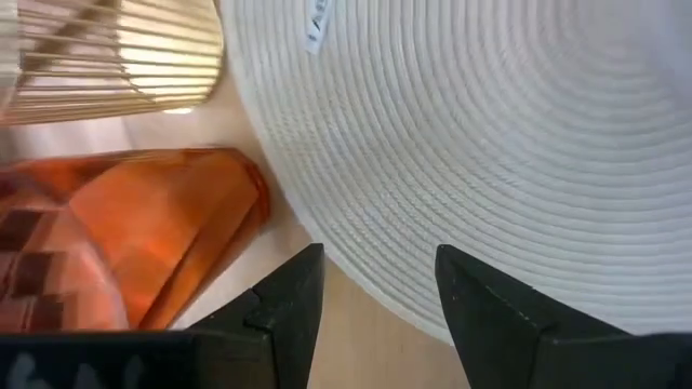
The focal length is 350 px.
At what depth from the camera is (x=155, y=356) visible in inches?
1.40

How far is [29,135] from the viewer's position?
0.843 feet

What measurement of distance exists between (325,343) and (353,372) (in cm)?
2.6

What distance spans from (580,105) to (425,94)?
0.212 ft

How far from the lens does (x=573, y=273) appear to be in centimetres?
16.5

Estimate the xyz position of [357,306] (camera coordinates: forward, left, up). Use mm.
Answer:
(213, -5, -66)

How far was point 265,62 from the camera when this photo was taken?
7.20 inches

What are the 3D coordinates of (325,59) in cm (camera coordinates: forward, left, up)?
(17.3, 1.1, 6.8)

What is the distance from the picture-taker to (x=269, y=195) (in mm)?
208

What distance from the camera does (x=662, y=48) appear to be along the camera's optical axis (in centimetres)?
13.3

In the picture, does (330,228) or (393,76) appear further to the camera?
(330,228)

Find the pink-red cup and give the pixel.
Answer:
(65, 283)

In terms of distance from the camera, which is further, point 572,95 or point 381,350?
point 381,350

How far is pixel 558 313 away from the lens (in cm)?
6.3

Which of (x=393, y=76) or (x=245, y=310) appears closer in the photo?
(x=245, y=310)

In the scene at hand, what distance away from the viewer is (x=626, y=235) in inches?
6.02

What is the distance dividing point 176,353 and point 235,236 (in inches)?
5.44

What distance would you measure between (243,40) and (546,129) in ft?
0.506
